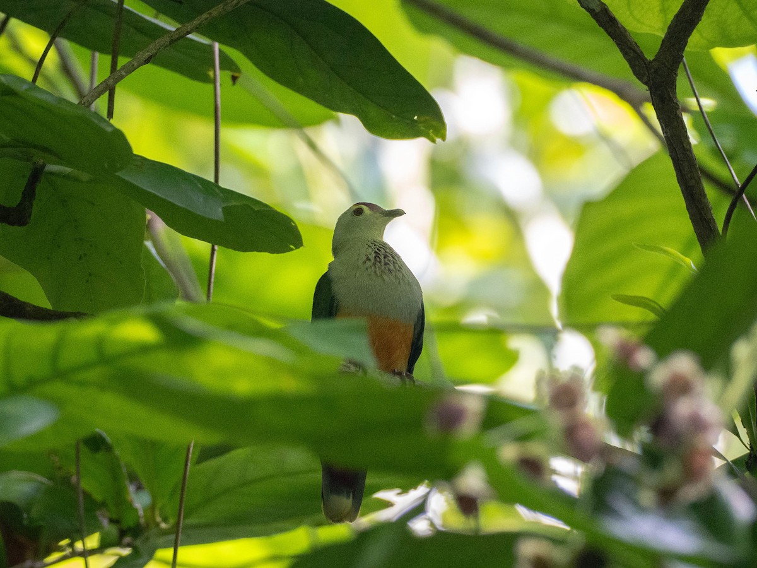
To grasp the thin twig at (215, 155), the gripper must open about 0.004m.
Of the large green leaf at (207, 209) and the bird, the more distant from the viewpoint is the bird.
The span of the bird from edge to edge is 0.088m.
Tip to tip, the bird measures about 0.248m.
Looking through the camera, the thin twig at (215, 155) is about 0.798m away.
